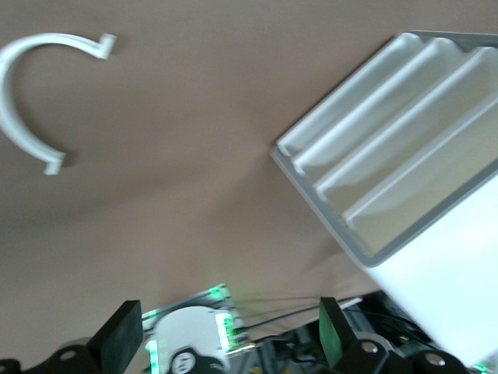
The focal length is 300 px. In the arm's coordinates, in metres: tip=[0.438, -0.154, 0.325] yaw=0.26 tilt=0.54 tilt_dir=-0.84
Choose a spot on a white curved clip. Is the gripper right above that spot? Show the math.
White curved clip: at (12, 125)
Where the gripper would land: (182, 117)
Gap right in the image ~ -0.205 m
Gap up in the image ~ 0.017 m, after correcting for the viewing angle (in raw pixels, the point is below the landing spot)
Image right, in the arm's axes = (cos(yaw), sin(yaw)) = (cos(0.26), sin(0.26)) = (0.966, 0.257)
Image up, in the arm's axes = (-sin(yaw), cos(yaw)) = (-0.257, 0.966)
Move = gap right * image right + gap up * image up = -0.205 * (0.966, 0.257) + 0.017 * (-0.257, 0.966) = (-0.202, -0.036) m
Goal = tip + move = (0.438, -0.154) + (-0.202, -0.036) = (0.236, -0.190) m
Length of the move = sqrt((-0.202)**2 + (-0.036)**2) = 0.205 m
Lined up (within 0.02 m)? 0.205 >= 0.02, so no
